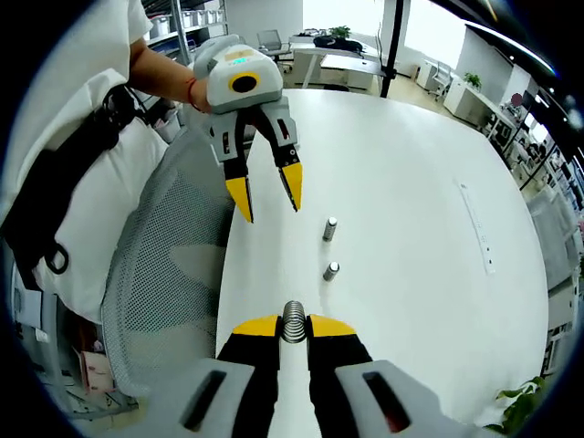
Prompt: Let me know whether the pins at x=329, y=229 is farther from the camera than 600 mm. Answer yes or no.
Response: No

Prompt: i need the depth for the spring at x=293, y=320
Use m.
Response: 0.107 m

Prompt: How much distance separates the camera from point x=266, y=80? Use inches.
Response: 5.6 in

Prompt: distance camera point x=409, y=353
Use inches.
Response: 8.8 in

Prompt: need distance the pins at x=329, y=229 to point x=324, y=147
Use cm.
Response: 25.2 cm

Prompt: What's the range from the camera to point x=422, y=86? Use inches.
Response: 107.8 in

